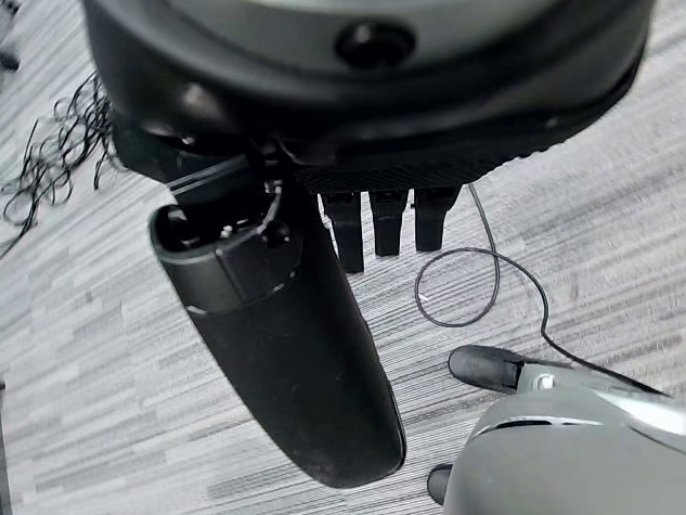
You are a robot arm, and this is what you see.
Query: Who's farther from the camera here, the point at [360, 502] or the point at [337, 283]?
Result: The point at [360, 502] is the more distant one.
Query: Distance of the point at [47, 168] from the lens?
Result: 119.3 cm or so.
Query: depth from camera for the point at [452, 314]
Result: That's 62.3 cm.
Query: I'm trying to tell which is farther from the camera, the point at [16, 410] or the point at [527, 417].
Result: The point at [16, 410] lies farther out.
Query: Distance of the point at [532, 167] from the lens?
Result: It's roughly 61.1 cm from the lens.
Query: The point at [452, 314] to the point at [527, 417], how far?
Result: Roughly 41.7 cm.
